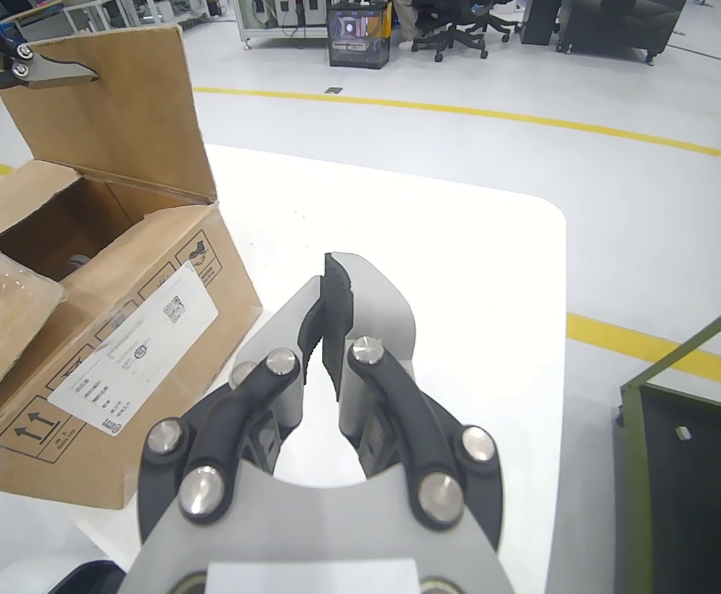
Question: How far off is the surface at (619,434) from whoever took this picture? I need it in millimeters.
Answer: Roughly 877 mm.

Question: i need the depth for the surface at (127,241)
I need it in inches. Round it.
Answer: Roughly 9 in.

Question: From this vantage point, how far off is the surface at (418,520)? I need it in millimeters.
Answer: Roughly 58 mm.

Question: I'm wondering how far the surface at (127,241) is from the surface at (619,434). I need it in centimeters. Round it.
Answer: Roughly 115 cm.

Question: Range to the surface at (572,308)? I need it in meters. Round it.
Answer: Roughly 1.11 m.

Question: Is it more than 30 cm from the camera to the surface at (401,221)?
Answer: Yes.

